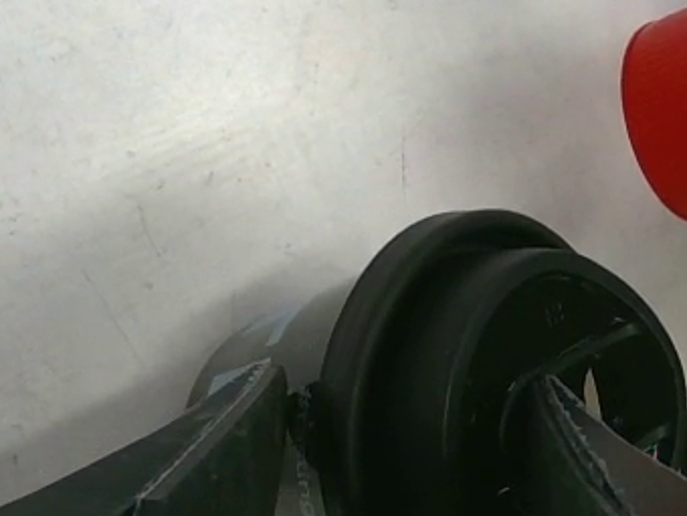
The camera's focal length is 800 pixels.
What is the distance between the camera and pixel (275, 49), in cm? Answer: 25.0 cm
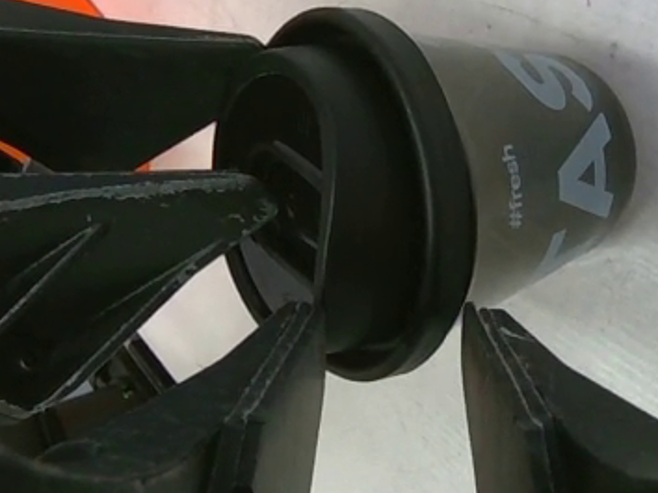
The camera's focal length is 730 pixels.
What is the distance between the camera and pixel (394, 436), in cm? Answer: 33.6 cm
